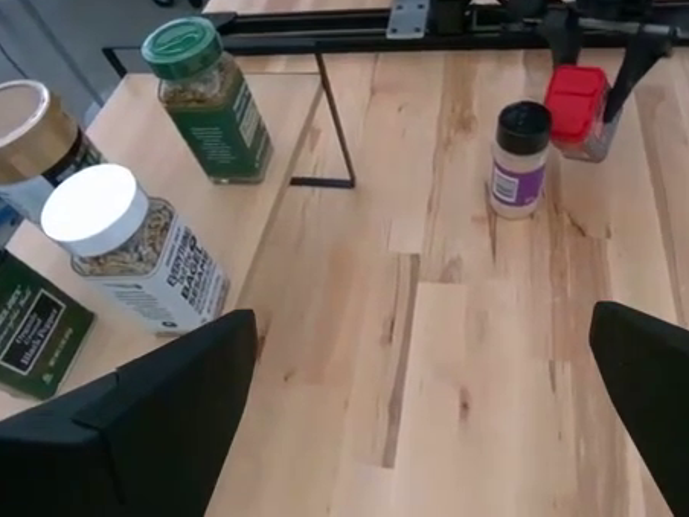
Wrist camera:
Question: teleop check: sideways distance from claw to the green-lidded jar seen at 203,90 in meters?
Answer: Left by 0.12 m.

Question: teleop check: sideways distance from claw to the white-lidded jar seen at 142,258 in meters?
Answer: Left by 0.12 m.

Question: teleop check: sideways distance from claw to the green lid seen at 183,46 in meters?
Answer: Left by 0.12 m.

Question: Find the gripper-frame vertical offset from the pointing axis to the green lid seen at 183,46. Measure in meters.
Answer: Up by 0.07 m.

Question: Please report the distance between the lens and the white-lidded jar seen at 142,258. Measure in meters.
Answer: 0.23 m.

